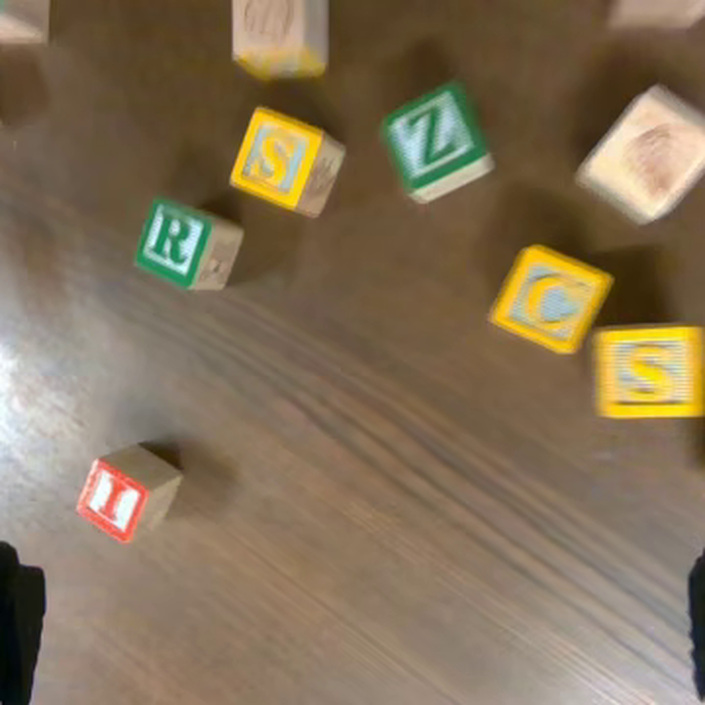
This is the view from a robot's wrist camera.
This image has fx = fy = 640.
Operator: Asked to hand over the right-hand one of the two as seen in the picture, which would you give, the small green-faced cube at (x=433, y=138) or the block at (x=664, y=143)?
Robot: the block
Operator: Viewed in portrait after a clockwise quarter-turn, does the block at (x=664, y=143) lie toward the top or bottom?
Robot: bottom
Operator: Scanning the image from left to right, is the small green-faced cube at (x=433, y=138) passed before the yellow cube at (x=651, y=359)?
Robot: yes
